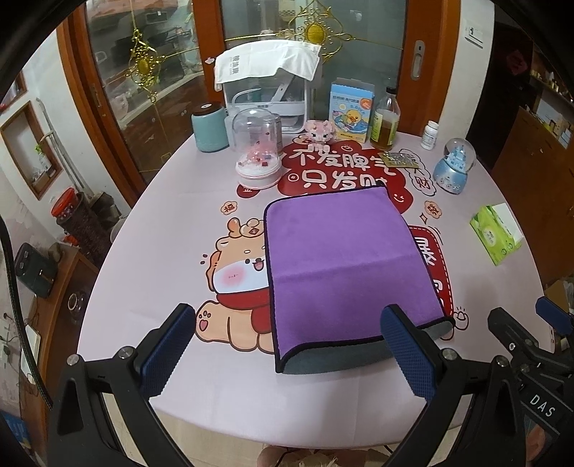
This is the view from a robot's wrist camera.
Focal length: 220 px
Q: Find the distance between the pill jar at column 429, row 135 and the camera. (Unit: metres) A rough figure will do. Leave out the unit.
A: 0.56
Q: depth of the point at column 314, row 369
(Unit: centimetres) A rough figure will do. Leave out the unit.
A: 26
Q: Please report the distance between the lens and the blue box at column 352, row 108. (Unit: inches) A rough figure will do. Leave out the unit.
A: 21
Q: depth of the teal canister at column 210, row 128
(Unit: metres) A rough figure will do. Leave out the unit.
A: 0.53
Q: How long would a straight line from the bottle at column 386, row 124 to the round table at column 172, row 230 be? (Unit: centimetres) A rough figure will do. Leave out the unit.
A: 61
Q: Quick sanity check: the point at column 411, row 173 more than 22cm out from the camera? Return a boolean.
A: true
